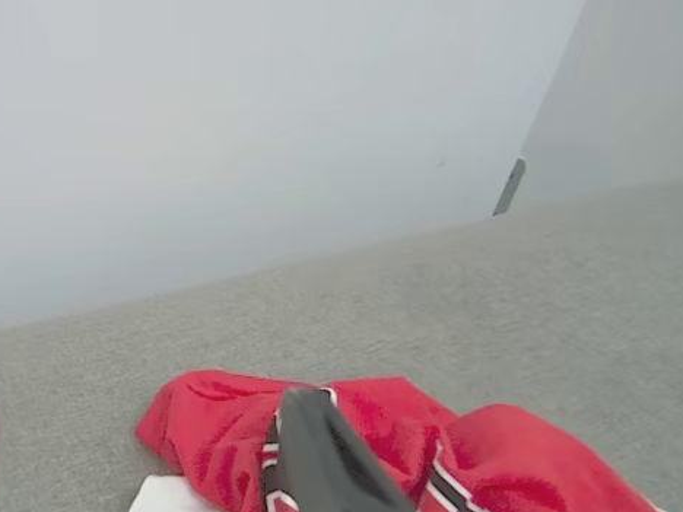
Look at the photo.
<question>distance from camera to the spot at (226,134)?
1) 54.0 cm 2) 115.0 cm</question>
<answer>1)</answer>
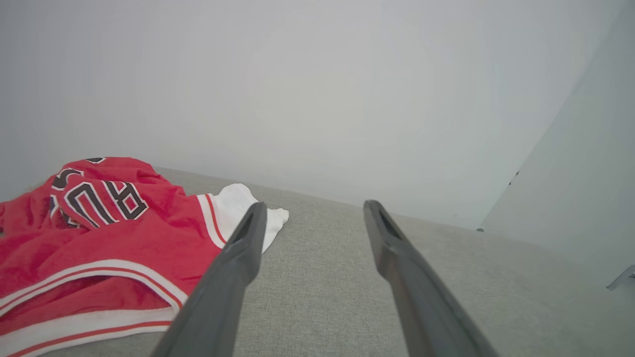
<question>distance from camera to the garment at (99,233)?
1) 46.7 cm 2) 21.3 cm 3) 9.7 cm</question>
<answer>2)</answer>
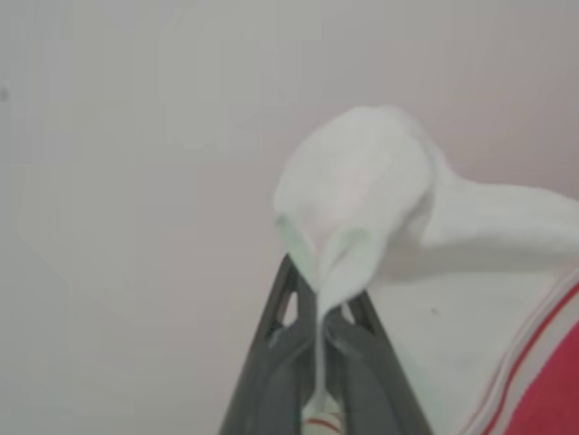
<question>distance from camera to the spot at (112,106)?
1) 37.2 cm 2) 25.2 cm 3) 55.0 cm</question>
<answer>2)</answer>
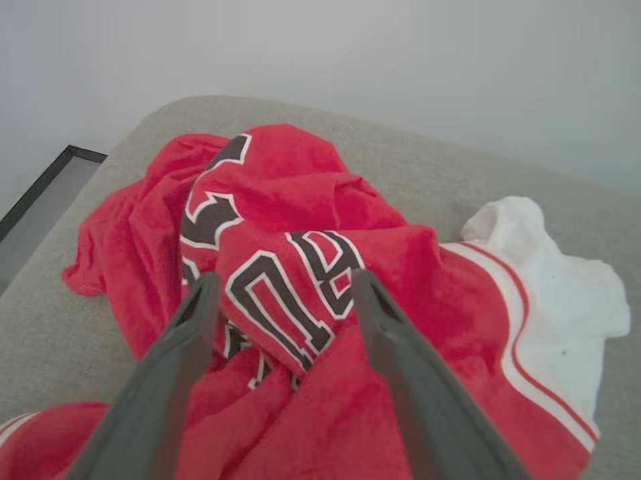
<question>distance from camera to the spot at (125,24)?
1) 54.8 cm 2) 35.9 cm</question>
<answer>2)</answer>
